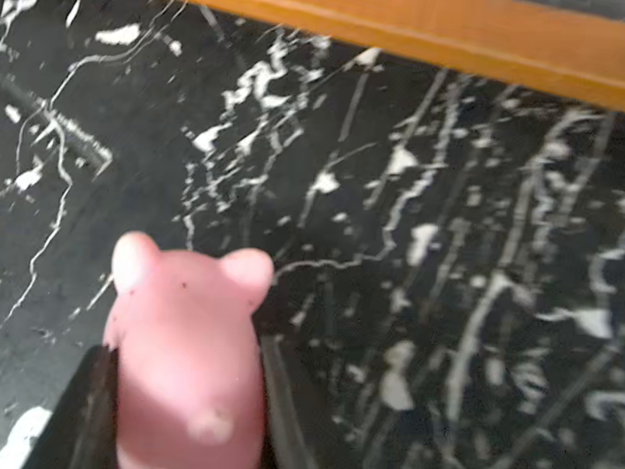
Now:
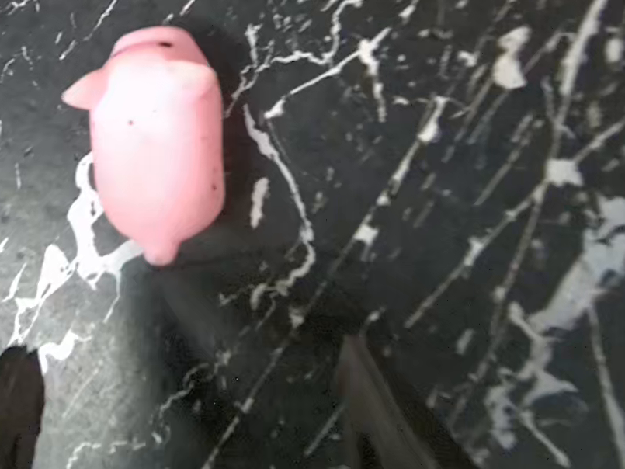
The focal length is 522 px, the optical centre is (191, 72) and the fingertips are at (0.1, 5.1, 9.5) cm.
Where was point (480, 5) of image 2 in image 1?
[367, 315]
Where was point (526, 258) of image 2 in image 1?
out of view
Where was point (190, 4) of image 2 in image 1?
[97, 298]
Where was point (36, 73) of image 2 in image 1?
out of view
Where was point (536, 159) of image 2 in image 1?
out of view
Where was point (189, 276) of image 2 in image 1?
out of view
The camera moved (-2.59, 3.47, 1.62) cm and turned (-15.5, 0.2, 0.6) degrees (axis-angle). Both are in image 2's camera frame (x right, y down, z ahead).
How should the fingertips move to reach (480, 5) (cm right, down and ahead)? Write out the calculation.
Same point in image 1: (367, 315)
Lens distortion: small, but non-square pixels can throw off triangulation
Depth by eye ≈ 12.7 cm
Right of the camera = (x − centre x) × depth / focal length = (480 − 191) × 12.7 / 522 = 7.0 cm
Down from the camera = (y − centre y) × depth / focal length = (5 − 72) × 12.7 / 522 = -1.6 cm
Offset = (right, down, depth) − fingertips = (7.0, -1.6, 12.7) − (0.1, 5.1, 9.5) = (6.9, -6.7, 3.2) cm
Between the fingers? no
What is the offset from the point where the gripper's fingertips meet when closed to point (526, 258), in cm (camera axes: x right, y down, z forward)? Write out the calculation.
Same point in image 1: out of view, so can't triangulate
Depth by eye ≈ 11.6 cm
Right of the camera ≈ 7.5 cm
Down from the camera ≈ 3.8 cm
Offset = (right, down, depth) − fingertips = (7.5, 3.8, 11.6) − (0.1, 5.1, 9.5) = (7.4, -1.3, 2.1) cm
Between the fingers? no
